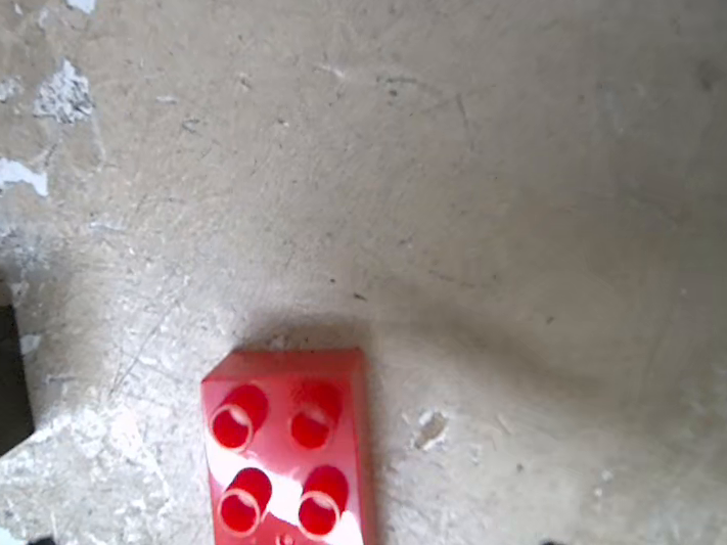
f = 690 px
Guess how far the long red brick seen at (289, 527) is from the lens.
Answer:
5.8 inches from the camera.
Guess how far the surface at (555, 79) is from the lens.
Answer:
5.6 inches from the camera.
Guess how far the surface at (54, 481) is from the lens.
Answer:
6.8 inches from the camera.
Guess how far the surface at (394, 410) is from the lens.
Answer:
6.3 inches from the camera.
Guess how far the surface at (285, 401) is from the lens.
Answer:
5.6 inches from the camera.
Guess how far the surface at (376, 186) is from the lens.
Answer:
5.9 inches from the camera.
